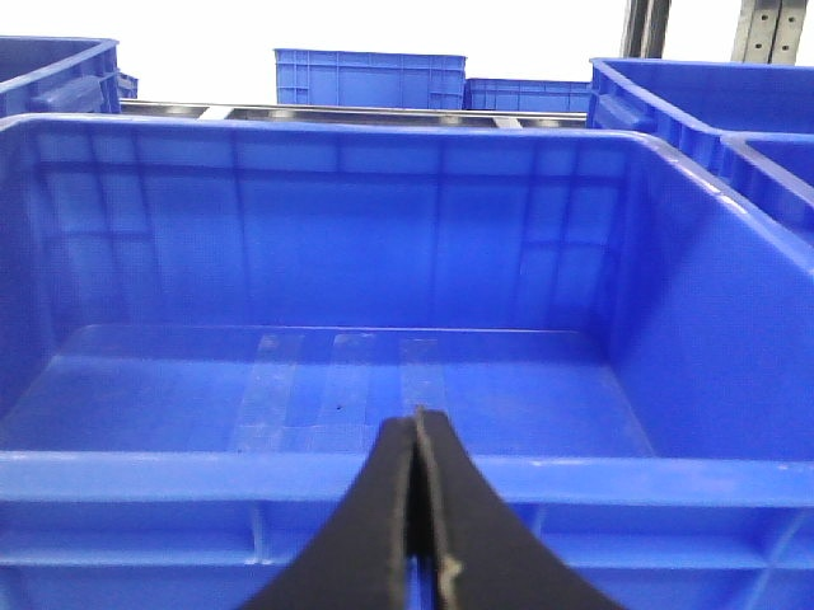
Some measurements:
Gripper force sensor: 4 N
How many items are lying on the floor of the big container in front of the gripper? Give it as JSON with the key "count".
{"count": 0}
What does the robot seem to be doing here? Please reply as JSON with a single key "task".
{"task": "reaching toward a blue plastic bin, perhaps to pick or place items"}
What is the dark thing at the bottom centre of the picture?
It is the robot's own dark gripper, pointing forward into the view.
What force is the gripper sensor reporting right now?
4 N
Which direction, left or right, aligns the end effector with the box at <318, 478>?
Left.
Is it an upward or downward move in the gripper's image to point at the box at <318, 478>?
Down.
